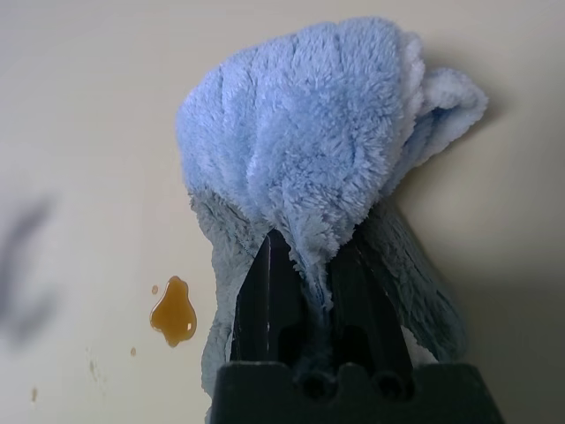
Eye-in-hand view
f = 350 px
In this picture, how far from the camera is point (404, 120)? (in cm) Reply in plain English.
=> From where the picture was taken, point (404, 120) is about 10 centimeters away.
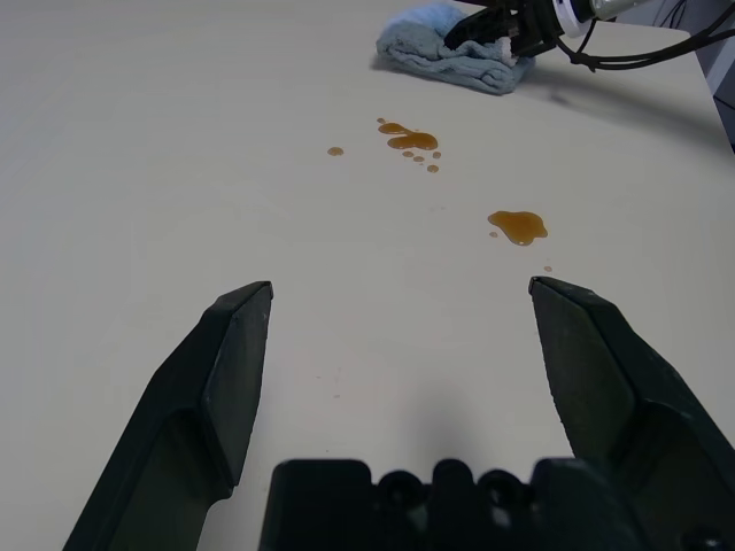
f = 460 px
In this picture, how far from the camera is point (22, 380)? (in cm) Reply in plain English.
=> From where the picture was taken, point (22, 380) is about 17 centimeters away.
